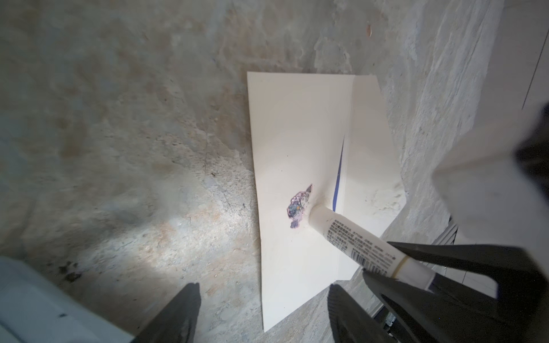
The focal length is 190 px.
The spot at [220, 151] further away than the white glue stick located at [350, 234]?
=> nope
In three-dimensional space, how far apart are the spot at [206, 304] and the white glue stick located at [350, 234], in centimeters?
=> Just about 12.5 centimeters.
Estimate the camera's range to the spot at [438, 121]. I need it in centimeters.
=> 28.6 centimeters.
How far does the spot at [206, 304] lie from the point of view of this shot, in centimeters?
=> Looks like 15.1 centimeters.
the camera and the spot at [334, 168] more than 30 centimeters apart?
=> nope
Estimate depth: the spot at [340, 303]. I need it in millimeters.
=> Somewhere near 83 millimeters.
